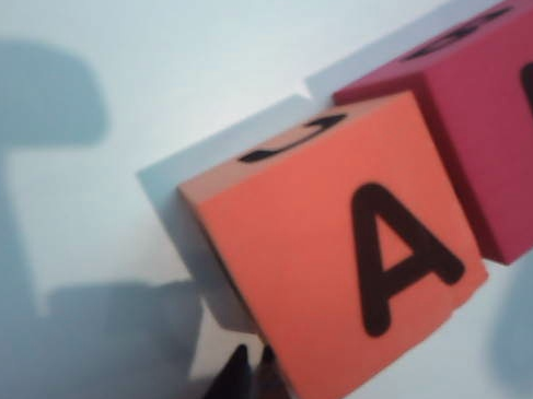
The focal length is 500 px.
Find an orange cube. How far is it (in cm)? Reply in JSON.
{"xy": [334, 223], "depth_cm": 10.1}
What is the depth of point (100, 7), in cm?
13.4
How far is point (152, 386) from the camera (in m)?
0.14
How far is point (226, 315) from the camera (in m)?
0.15
